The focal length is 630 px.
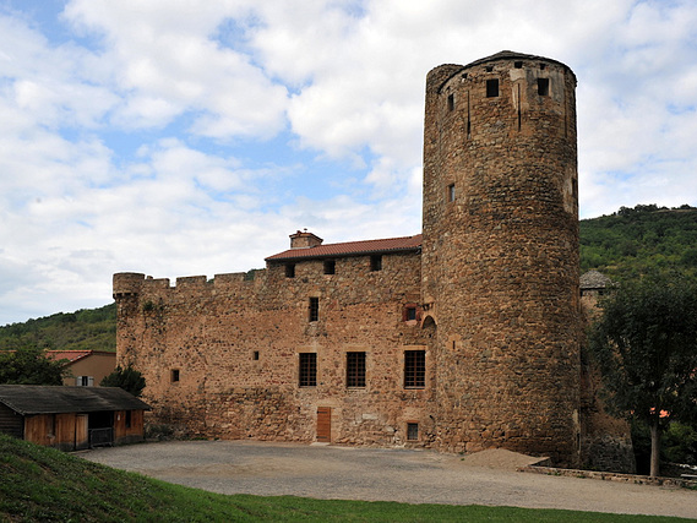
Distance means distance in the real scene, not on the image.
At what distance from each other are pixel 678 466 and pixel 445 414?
38.3ft

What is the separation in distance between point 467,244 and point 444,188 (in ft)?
8.83

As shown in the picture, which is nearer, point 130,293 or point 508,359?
point 508,359

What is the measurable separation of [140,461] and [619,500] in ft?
44.8

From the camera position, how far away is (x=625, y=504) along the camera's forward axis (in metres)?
13.3

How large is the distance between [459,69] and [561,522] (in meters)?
18.2

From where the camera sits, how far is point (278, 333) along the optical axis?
27859 millimetres

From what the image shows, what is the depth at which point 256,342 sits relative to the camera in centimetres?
2827

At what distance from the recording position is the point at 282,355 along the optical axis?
90.7 ft

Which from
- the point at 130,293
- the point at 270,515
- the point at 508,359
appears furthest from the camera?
the point at 130,293

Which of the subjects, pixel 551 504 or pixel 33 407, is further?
pixel 33 407

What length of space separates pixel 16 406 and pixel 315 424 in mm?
11245

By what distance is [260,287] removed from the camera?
94.0 feet

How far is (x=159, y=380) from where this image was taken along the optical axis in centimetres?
3001

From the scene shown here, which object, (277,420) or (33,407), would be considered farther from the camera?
(277,420)

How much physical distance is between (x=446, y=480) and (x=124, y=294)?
21.0m

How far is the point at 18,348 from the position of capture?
1133 inches

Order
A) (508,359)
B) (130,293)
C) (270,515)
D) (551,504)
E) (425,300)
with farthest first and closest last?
(130,293) > (425,300) > (508,359) > (551,504) > (270,515)

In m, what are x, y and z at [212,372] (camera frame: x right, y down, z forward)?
(-6.22, 5.10, 28.95)

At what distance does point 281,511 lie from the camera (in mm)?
10717

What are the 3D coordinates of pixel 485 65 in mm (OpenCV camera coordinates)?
(4808, -6869, 22118)

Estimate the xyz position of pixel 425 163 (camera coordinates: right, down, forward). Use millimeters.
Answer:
(3171, -4025, 25938)

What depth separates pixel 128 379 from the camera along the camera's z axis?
29.2 metres
